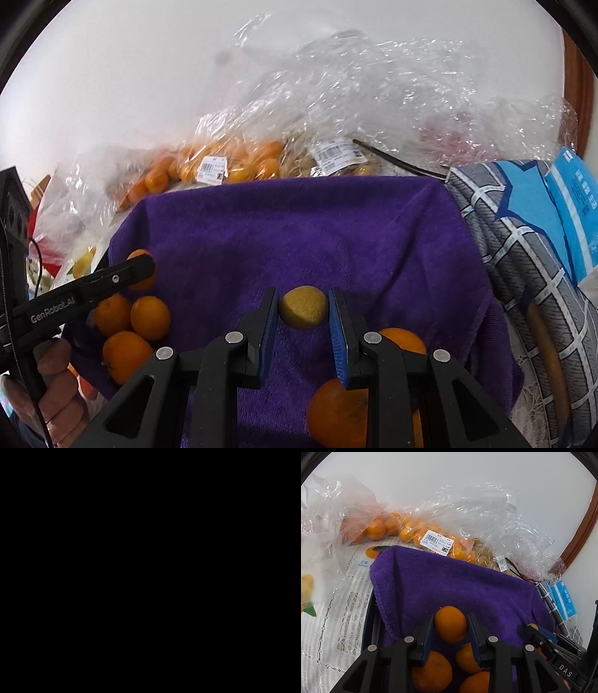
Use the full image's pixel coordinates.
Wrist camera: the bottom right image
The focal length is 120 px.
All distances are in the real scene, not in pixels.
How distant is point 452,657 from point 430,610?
0.204 ft

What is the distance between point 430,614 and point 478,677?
0.073 metres

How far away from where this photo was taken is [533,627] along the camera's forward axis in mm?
138

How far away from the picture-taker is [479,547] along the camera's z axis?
275 mm

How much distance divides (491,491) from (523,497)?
0.113 metres

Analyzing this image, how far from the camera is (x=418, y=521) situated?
0.780 feet

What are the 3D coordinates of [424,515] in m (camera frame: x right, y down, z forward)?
(-0.054, -0.125, 0.245)

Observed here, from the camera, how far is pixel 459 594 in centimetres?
18.2

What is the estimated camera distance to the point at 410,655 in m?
0.062

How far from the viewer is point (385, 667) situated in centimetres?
5.6

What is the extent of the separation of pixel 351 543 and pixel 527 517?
0.476m

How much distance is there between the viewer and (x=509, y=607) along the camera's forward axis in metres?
0.208

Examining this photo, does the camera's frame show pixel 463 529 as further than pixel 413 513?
Yes

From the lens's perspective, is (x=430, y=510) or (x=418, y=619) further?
(x=430, y=510)

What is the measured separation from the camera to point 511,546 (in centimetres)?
32.0

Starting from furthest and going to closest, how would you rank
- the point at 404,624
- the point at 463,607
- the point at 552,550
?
the point at 552,550, the point at 463,607, the point at 404,624

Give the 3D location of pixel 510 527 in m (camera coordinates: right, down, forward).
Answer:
(0.177, -0.134, 0.312)

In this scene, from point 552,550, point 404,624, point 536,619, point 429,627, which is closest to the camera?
point 429,627

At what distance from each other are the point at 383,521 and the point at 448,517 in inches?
5.56

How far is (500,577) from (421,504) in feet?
0.766

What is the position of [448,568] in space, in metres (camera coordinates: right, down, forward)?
(-0.002, -0.006, 0.184)

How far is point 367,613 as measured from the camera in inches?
3.22

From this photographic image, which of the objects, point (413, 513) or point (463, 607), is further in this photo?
point (413, 513)
